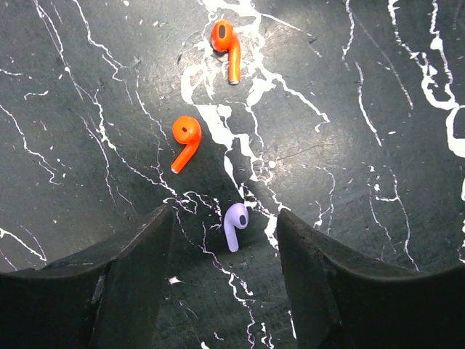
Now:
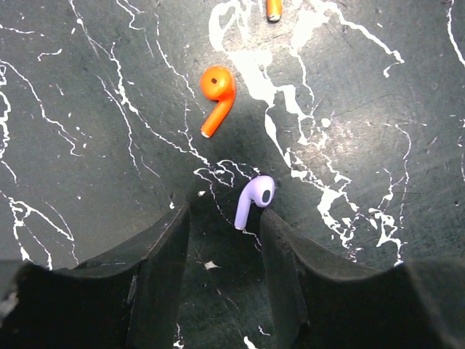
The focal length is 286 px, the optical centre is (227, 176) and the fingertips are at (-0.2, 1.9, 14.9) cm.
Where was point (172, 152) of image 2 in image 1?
[144, 184]
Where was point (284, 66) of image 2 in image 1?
[240, 119]
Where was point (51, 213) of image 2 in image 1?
[25, 235]
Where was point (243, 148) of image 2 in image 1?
[206, 182]
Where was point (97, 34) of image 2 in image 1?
[83, 81]
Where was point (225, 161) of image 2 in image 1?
[190, 192]
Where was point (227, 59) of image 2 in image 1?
[195, 111]
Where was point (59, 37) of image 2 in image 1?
[47, 81]
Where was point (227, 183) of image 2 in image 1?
[191, 211]
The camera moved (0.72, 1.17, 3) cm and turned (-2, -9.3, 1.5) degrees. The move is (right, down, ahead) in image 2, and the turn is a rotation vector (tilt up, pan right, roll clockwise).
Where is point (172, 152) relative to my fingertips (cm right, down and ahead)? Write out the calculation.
Match in image 1: (144, 184)
Lens distortion: small
Corrected for the turn = (144, 184) rotated by (2, 9.3, -1.5) degrees = (193, 175)
Disparity in y = 175 − 152 = 23 px
Pixels from centre = 175 − 176 = -1 px
Depth = (focal length × move down − pixels from centre × move ahead) ÷ disparity = (286 × 1.17 − (-1) × 3) ÷ 23 = (334.62 − (-3)) ÷ 23 = 337.62 ÷ 23 = 14.7 cm
Right of the camera = (x − centre x) × depth ÷ focal length = (172 − 227) × 14.7 ÷ 286 = -2.8 cm
Down from the camera = (y − centre y) × depth ÷ focal length = (152 − 176) × 14.7 ÷ 286 = -1.2 cm
Offset = (right, down, depth) − fingertips = (-2.8, -1.2, 14.7) − (-0.2, 1.9, 14.9) = (-2.6, -3.1, -0.2) cm
Between the fingers? no
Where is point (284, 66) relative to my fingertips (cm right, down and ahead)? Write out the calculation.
Match in image 1: (240, 119)
Lens distortion: small
Corrected for the turn = (240, 119) rotated by (2, 9.3, -1.5) degrees = (286, 106)
Disparity in y = 106 − 66 = 40 px
Pixels from centre = 106 − 176 = -70 px
Depth = (focal length × move down − pixels from centre × move ahead) ÷ disparity = (286 × 1.17 − (-70) × 3) ÷ 40 = (334.62 − (-210)) ÷ 40 = 544.62 ÷ 40 = 13.6 cm
Right of the camera = (x − centre x) × depth ÷ focal length = (284 − 227) × 13.6 ÷ 286 = 2.7 cm
Down from the camera = (y − centre y) × depth ÷ focal length = (66 − 176) × 13.6 ÷ 286 = -5.2 cm
Offset = (right, down, depth) − fingertips = (2.7, -5.2, 13.6) − (-0.2, 1.9, 14.9) = (2.9, -7.1, -1.3) cm
Between the fingers? no
